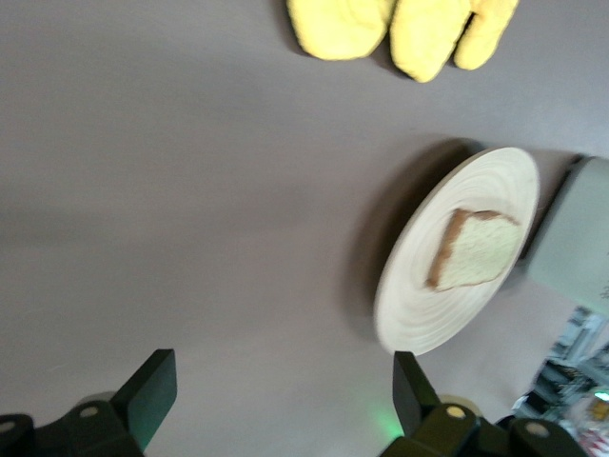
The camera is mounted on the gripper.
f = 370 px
Input: Trimming one side off the image so that the plate at (417, 318) is cut out, which side goes, the right or left?
Output: Right.
Input: Starting at the middle of the photo, does the path to the plate at (417, 318) head towards or away from the right border?
Output: Towards.
